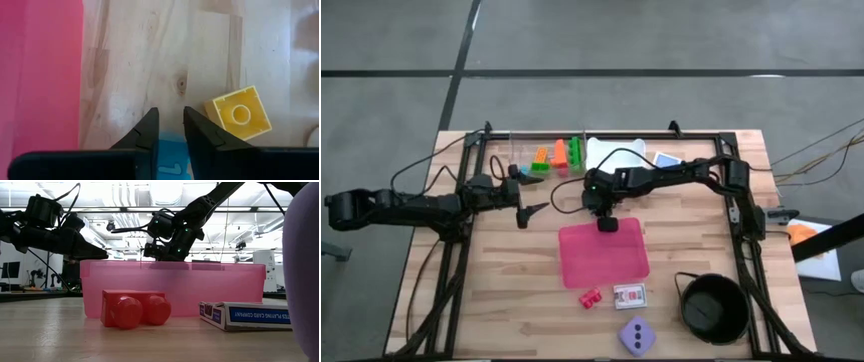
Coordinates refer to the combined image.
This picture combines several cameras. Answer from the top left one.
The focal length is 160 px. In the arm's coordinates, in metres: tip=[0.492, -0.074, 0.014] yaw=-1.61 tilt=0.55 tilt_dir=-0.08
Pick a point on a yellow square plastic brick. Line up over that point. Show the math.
Yellow square plastic brick: pixel (241, 114)
Where the gripper would land: (171, 116)
Offset right in the picture ≈ 0.045 m
Offset up in the picture ≈ 0.001 m
Picture right, in the arm's axes = (cos(yaw), sin(yaw)) = (cos(-1.61), sin(-1.61)) = (-0.039, -0.999)
Picture up, in the arm's axes = (-sin(yaw), cos(yaw)) = (0.999, -0.039)
Move = offset right × picture right + offset up × picture up = 0.045 × (-0.039, -0.999) + 0.001 × (0.999, -0.039) = (-0.001, -0.045) m
Goal = tip + move = (0.492, -0.074) + (-0.001, -0.045) = (0.491, -0.119) m
Distance to move = √((-0.001)² + (-0.045)²) = 0.045 m
Lined up already (within 0.02 m)? 0.045 ≥ 0.02, so no
